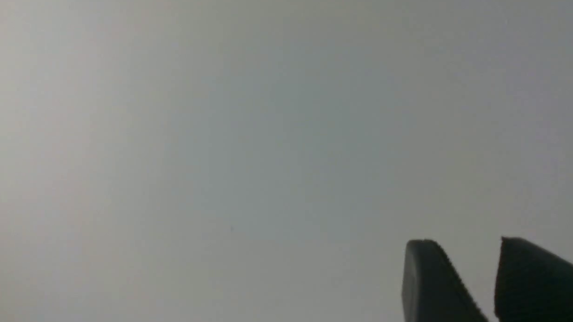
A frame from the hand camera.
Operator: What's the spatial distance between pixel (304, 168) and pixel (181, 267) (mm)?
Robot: 183
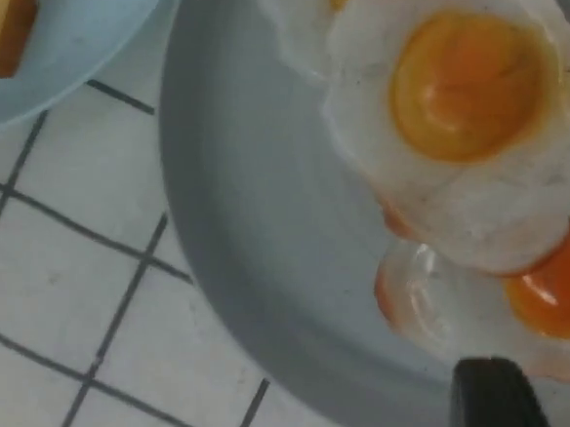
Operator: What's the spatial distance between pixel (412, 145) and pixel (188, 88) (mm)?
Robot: 67
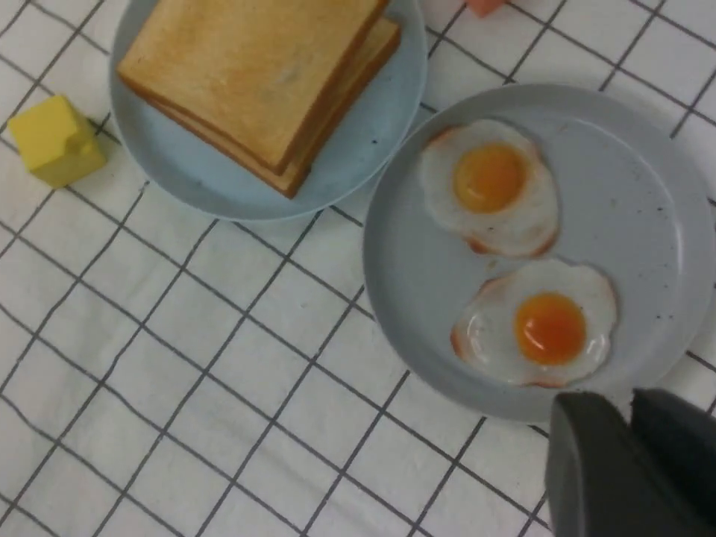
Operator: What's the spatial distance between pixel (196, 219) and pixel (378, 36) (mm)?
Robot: 150
